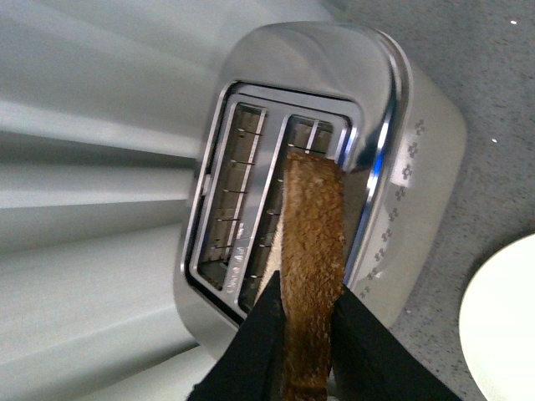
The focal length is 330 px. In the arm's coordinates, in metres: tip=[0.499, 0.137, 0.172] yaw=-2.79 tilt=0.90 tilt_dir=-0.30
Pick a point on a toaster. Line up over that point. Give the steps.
Toaster: pixel (331, 91)
Going straight down, the gripper lands at: (489, 227)
Gap right in the picture ≈ -0.046 m
Gap up in the picture ≈ 0.085 m
Picture right, in the arm's axes = (cos(yaw), sin(yaw)) = (cos(-2.79), sin(-2.79)) = (-0.939, -0.344)
Picture up, in the arm's axes = (-sin(yaw), cos(yaw)) = (0.344, -0.939)
Move = gap right × picture right + gap up × picture up = -0.046 × (-0.939, -0.344) + 0.085 × (0.344, -0.939) = (0.072, -0.064) m
Goal = tip + move = (0.499, 0.137) + (0.072, -0.064) = (0.571, 0.073) m
Distance to move = √(0.072² + (-0.064)²) = 0.096 m
Already lined up (within 0.02 m)? 0.096 ≥ 0.02, so no
